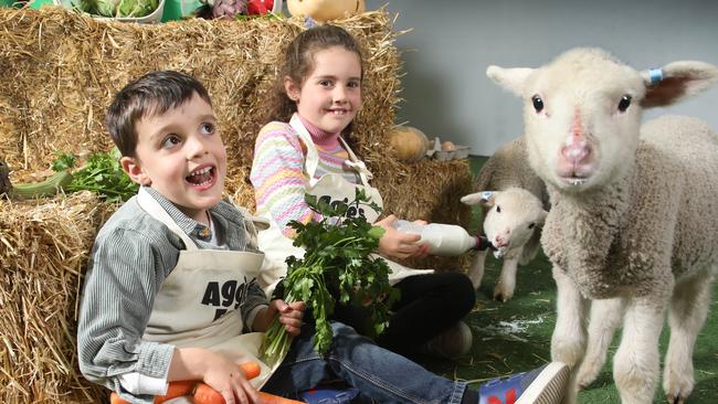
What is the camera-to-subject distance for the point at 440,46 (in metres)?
7.34

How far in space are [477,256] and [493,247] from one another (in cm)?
42

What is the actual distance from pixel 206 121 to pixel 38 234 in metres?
0.49

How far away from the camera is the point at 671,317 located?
8.66 ft

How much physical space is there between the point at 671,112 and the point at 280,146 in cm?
433

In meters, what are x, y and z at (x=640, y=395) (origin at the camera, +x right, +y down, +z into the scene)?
(0.81, 0.56, 2.09)

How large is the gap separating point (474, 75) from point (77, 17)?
4.72 meters

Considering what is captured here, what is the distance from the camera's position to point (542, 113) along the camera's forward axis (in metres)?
1.97

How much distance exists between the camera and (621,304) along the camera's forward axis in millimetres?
2350

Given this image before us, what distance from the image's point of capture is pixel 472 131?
728 cm

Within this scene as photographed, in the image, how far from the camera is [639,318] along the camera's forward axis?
82.3 inches

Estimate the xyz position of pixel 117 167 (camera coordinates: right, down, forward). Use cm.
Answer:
(-88, -13, 263)

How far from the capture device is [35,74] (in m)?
3.19

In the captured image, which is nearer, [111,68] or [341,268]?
[341,268]

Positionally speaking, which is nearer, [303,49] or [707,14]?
[303,49]

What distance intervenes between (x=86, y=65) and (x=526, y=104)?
2011 millimetres

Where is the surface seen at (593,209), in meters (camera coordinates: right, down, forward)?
(0.67, 0.02, 2.06)

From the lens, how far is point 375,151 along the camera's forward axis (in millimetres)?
3428

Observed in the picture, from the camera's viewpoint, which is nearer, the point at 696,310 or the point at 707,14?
the point at 696,310

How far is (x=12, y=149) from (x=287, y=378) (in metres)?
1.96

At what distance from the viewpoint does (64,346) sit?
5.94 feet

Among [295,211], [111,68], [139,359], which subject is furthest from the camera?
[111,68]

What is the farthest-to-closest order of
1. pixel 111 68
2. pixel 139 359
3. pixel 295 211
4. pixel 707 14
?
pixel 707 14 → pixel 111 68 → pixel 295 211 → pixel 139 359
